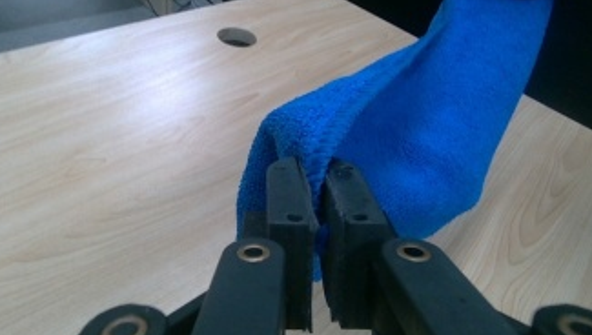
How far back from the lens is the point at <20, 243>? approx. 24.2 cm
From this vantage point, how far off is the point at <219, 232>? approx. 28.3 cm
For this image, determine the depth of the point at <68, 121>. approx. 32.6 cm
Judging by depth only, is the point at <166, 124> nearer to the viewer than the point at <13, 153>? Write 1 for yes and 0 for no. 0
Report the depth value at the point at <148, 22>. approx. 46.9 cm
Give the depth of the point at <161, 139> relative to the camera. approx. 33.6 cm
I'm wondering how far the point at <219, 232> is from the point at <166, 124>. approx. 12.4 cm
